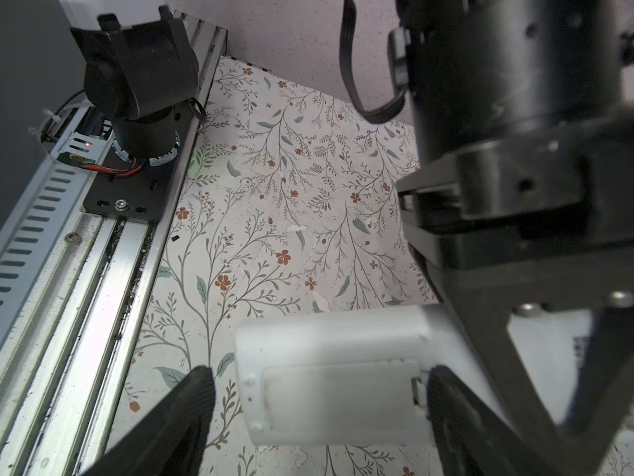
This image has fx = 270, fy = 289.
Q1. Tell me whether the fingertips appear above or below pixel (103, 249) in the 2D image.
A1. below

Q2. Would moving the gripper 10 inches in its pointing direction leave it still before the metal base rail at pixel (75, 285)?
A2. no

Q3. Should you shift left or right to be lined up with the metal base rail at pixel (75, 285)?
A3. left

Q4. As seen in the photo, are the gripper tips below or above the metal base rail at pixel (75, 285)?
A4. below

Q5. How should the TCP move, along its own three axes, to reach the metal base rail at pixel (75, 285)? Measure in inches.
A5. left by 8.8 inches, down by 2.7 inches, forward by 5.5 inches

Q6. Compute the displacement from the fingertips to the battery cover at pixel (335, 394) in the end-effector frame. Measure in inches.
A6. right by 0.2 inches, down by 0.4 inches, forward by 0.1 inches

